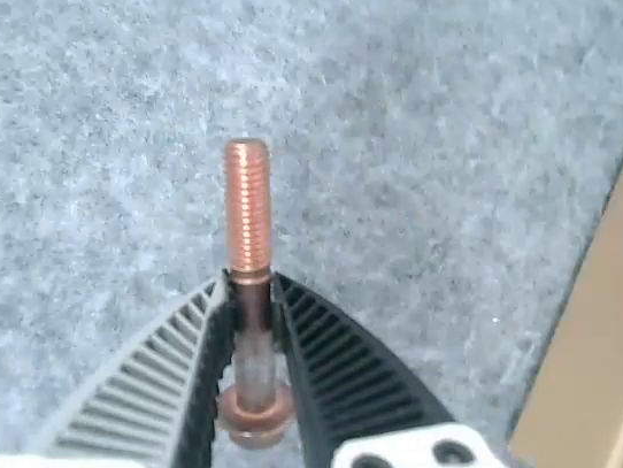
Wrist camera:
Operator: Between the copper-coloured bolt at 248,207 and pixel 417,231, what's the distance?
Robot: Roughly 9.4 cm in a straight line.
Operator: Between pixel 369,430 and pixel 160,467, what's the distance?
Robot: Roughly 3.2 cm in a straight line.
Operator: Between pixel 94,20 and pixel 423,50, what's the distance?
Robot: Roughly 11.4 cm in a straight line.
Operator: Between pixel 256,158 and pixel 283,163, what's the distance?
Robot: Roughly 6.6 cm in a straight line.
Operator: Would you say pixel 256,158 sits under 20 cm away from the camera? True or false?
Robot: true
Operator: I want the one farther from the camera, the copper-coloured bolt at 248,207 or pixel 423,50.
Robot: Pixel 423,50.
